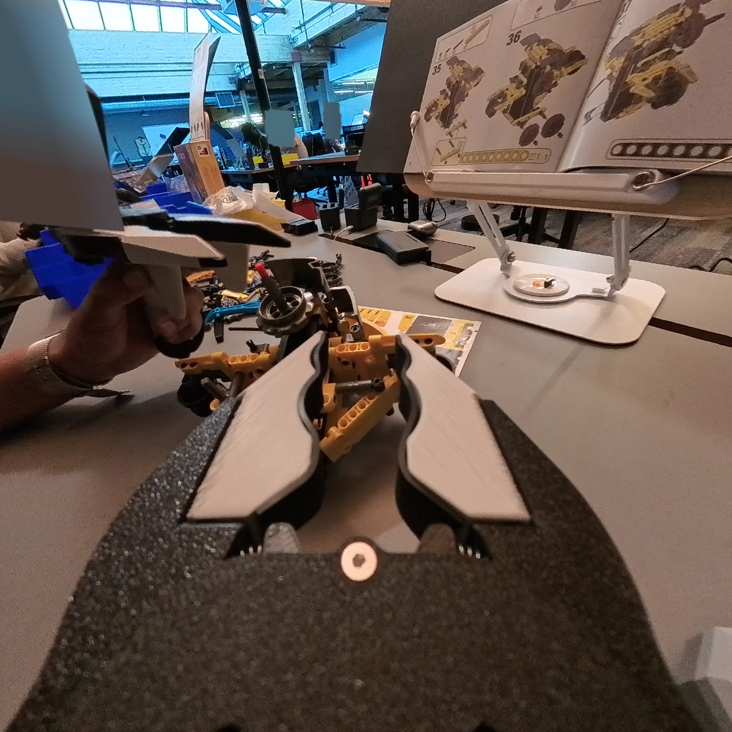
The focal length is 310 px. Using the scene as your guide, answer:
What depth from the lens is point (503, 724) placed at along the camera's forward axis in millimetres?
37

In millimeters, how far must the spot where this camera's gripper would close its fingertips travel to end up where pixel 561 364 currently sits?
219

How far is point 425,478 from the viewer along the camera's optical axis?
2.78 inches

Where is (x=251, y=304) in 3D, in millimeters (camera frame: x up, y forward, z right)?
(88, 441, -165)

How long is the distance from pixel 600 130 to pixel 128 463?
428 millimetres

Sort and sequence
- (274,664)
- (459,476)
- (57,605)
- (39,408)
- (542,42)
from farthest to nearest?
(39,408) > (542,42) > (57,605) > (459,476) > (274,664)

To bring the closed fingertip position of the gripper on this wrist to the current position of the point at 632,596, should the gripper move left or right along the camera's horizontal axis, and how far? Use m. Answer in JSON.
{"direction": "right", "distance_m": 0.045}

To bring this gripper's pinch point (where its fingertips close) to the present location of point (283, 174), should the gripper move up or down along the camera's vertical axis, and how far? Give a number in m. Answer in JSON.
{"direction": "up", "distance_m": 0.967}

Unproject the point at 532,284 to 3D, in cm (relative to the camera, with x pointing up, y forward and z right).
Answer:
(10.2, 38.5, 20.9)

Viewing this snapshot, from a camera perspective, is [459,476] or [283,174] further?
[283,174]

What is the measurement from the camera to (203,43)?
1070 millimetres

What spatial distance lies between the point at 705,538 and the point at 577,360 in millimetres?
156

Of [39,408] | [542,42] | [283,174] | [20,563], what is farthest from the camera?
[283,174]

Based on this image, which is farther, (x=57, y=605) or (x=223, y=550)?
(x=57, y=605)

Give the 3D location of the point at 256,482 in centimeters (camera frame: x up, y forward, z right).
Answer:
(-2.6, 6.9, -2.5)

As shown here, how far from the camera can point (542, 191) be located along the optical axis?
25.2 cm

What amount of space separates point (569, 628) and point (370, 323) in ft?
0.68

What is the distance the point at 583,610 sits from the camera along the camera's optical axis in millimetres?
49

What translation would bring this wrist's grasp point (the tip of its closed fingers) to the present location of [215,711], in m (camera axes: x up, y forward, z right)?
(-0.057, -0.115, -0.018)

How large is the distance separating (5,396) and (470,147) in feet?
1.58

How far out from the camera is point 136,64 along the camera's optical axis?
473.4 cm

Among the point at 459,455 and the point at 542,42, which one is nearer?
the point at 459,455

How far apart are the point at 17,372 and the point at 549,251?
667 millimetres

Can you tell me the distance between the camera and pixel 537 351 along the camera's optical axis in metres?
0.30

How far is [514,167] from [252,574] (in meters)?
0.34

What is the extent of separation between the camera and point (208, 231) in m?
0.24

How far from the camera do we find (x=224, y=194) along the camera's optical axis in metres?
0.85
